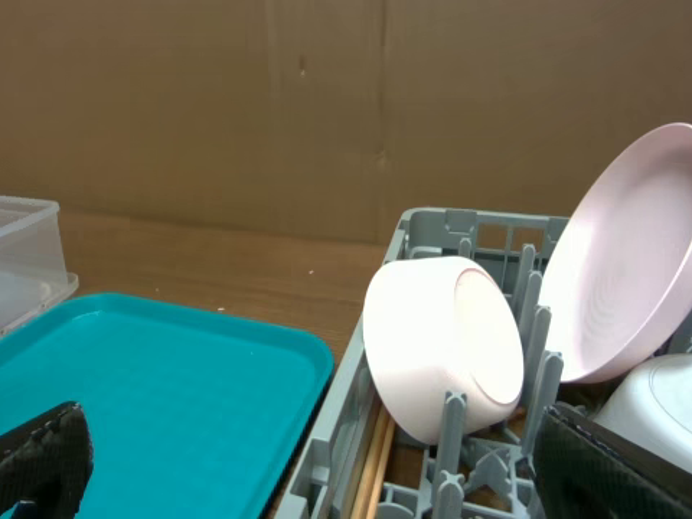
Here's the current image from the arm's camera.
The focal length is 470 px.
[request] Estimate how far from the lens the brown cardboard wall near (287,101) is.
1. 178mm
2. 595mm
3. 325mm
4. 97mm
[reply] 2. 595mm
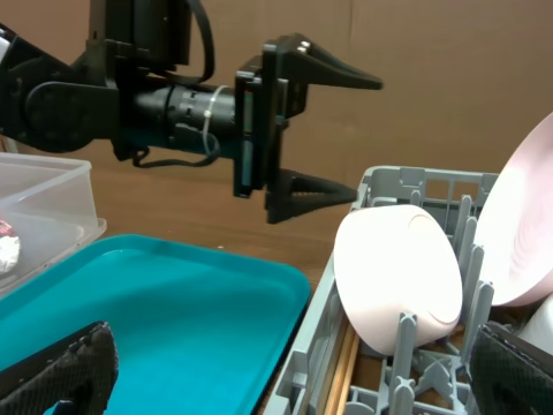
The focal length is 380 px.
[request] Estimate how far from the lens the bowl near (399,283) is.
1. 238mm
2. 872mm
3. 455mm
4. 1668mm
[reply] 1. 238mm
